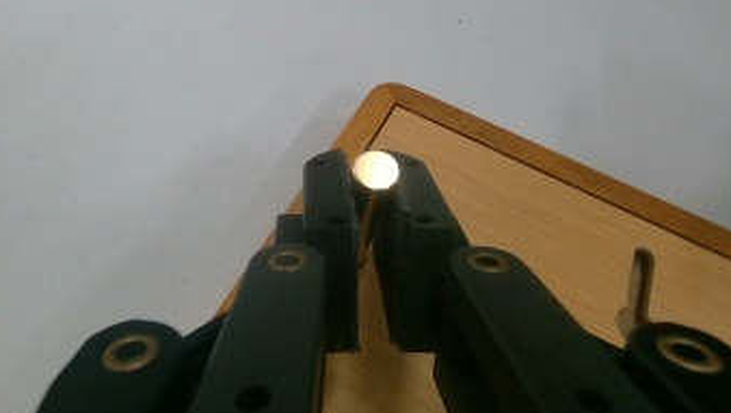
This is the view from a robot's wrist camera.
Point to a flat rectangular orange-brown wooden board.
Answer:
(530, 204)
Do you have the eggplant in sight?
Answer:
No
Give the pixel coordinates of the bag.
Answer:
No bag in this image
